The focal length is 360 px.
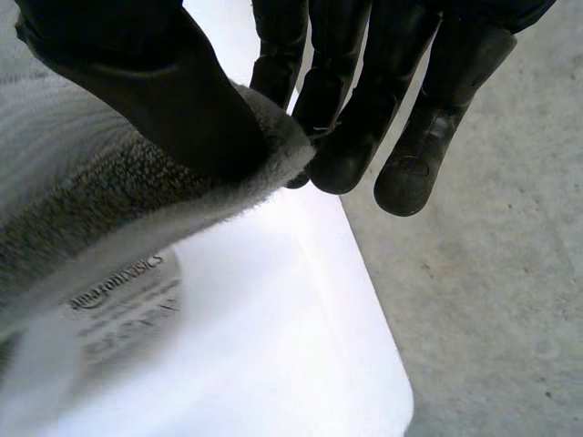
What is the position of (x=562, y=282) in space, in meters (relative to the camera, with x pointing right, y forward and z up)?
(0.394, 0.511, -0.097)

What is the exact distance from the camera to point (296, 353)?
1.481 feet

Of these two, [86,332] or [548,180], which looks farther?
[548,180]

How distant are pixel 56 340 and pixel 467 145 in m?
0.580

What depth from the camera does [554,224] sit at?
50.7 cm

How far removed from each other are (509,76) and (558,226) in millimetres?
228

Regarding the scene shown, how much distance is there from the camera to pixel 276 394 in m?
0.404

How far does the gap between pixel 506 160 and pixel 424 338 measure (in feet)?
1.084

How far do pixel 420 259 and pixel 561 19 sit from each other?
395 mm

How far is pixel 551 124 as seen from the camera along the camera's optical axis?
496 millimetres

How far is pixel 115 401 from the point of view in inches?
11.04

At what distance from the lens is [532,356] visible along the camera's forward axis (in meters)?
0.543

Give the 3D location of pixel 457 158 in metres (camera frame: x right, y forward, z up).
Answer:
(0.271, 0.572, 0.091)

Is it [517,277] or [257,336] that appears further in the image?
[517,277]

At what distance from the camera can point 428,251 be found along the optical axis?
0.616 m

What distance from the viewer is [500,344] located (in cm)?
56.7

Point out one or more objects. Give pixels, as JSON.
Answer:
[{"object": "towel", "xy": [100, 200]}]
